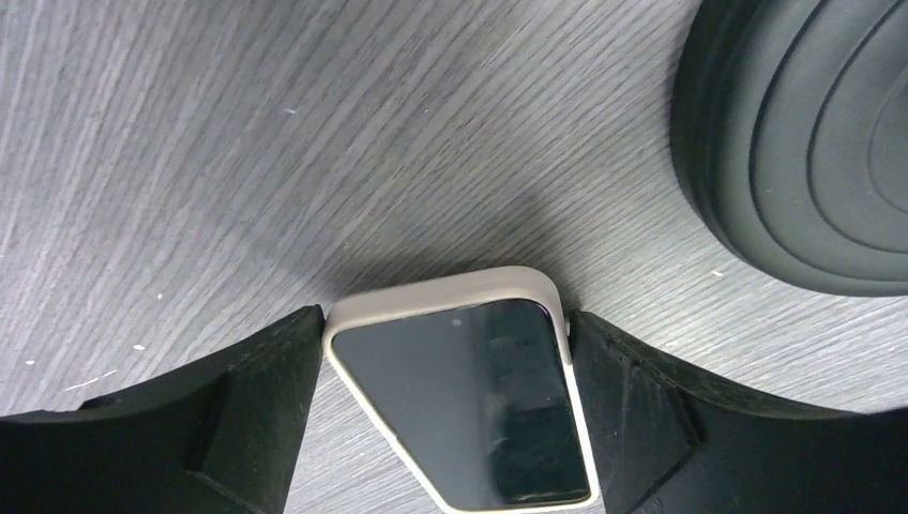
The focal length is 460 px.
How far would my fingertips travel in a straight line to get to the phone (centimetres)? Number only. -> 1.5
